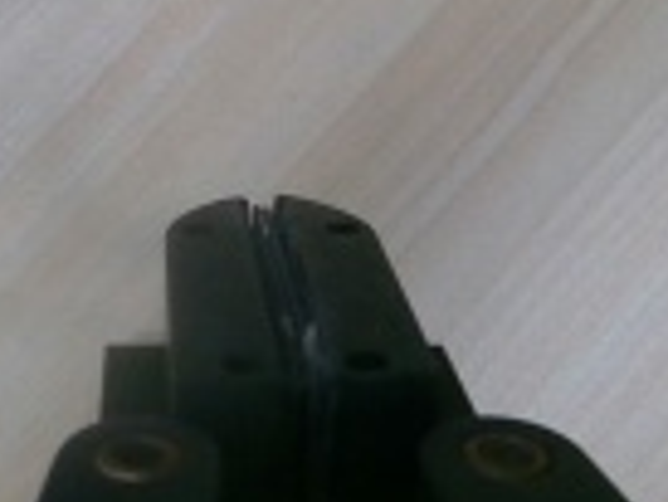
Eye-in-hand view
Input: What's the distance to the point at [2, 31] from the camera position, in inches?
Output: 7.2in.
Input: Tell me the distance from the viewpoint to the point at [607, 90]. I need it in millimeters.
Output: 224mm.
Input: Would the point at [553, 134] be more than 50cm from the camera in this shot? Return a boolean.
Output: False
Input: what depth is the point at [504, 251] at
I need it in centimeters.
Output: 21.9cm.
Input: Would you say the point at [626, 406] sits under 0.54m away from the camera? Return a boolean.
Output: True
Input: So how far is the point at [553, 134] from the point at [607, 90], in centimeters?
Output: 1.5cm.
